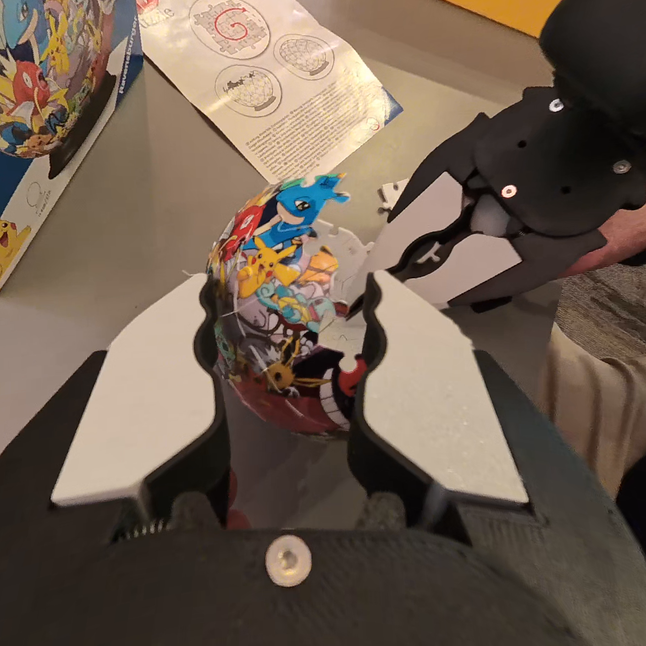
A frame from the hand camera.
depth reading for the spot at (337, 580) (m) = 0.05
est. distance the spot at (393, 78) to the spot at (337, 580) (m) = 0.38
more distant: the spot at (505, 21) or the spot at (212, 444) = spot at (505, 21)
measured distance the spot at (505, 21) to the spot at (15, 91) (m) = 0.46
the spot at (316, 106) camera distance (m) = 0.29
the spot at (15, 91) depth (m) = 0.14
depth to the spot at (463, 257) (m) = 0.20
